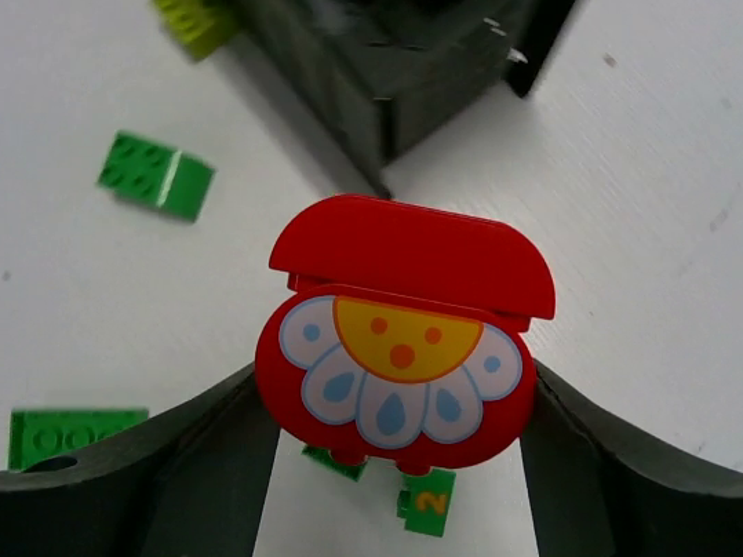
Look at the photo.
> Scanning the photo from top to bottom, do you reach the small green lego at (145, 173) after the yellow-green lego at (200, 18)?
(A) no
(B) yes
(B) yes
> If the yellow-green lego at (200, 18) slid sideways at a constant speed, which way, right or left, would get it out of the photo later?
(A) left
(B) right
(B) right
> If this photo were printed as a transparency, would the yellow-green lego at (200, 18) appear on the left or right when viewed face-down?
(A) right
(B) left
(A) right
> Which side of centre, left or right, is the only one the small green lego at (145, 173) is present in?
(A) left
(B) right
(A) left
